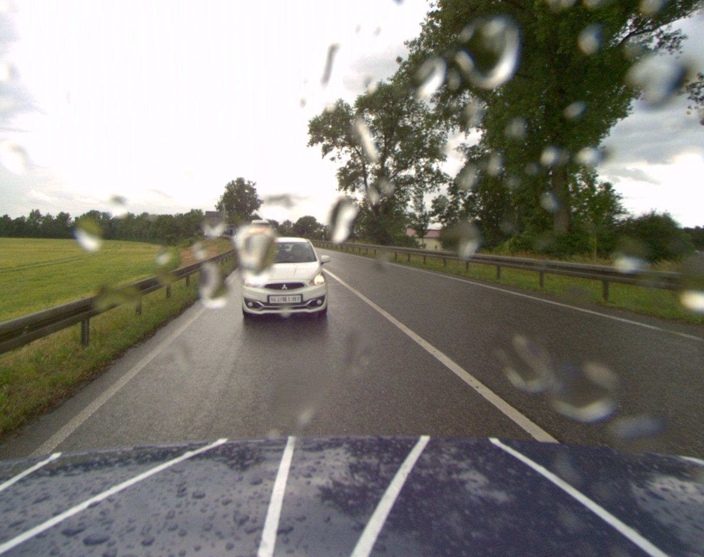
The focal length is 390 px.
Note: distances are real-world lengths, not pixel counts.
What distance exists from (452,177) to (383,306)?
50.8 m

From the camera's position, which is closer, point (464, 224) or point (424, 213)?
point (424, 213)

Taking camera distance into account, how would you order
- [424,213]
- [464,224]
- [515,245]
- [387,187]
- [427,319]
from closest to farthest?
1. [427,319]
2. [515,245]
3. [424,213]
4. [464,224]
5. [387,187]

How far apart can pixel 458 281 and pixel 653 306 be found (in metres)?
5.02

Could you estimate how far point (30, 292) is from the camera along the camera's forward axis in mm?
18700

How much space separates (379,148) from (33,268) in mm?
45322

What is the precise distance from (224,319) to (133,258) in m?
52.2

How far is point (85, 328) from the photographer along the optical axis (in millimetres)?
4846

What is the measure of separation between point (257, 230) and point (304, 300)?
155ft

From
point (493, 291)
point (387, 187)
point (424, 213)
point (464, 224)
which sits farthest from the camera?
point (387, 187)

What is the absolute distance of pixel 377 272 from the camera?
16757 mm

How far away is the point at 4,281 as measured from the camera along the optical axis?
22.6 meters

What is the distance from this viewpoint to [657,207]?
43.3m

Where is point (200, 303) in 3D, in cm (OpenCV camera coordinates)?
(-387, 63, 959)

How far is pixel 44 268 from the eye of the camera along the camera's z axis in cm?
3273

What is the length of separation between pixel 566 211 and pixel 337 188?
31201 millimetres

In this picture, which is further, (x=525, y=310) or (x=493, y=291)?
(x=493, y=291)

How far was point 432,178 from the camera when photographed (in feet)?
181

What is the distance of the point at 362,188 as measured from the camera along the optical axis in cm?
5390

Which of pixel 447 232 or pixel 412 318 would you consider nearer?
pixel 412 318

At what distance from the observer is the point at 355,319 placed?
25.7 ft

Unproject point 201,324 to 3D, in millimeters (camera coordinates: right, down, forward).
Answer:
(-2905, 884, 7291)

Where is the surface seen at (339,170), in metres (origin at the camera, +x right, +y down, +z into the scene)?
(-1.98, -14.95, 53.38)
